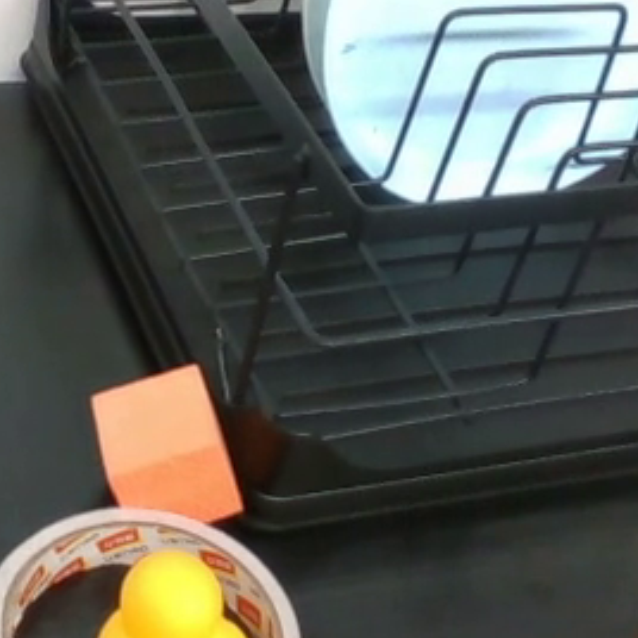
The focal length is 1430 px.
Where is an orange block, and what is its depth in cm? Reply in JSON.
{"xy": [167, 463], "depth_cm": 46.7}
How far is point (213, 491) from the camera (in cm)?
47.5
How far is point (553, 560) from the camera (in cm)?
50.6
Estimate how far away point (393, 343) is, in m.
0.57
